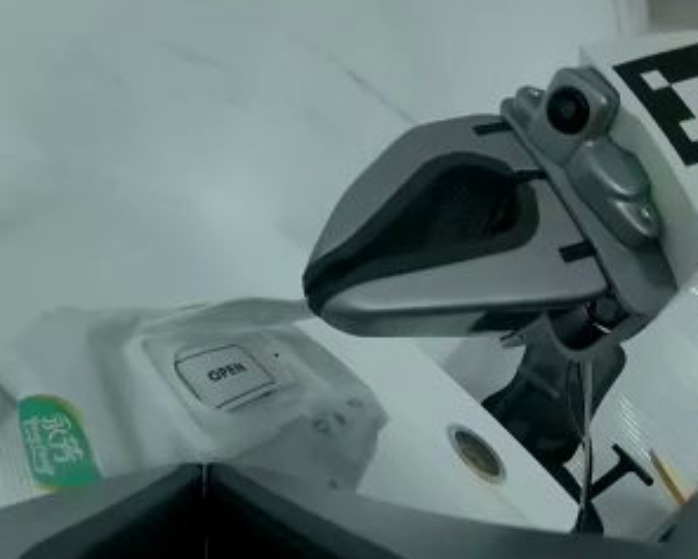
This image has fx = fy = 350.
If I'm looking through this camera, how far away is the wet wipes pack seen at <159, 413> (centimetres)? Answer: 10.4 centimetres or so.
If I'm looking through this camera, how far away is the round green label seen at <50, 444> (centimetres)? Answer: 7.1 centimetres or so.
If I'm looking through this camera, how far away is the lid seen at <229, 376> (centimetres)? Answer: 14.6 centimetres or so.
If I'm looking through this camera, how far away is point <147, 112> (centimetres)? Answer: 42.6 centimetres or so.
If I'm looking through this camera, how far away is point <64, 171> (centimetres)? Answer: 37.3 centimetres or so.
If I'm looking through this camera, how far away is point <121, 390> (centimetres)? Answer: 10.1 centimetres or so.
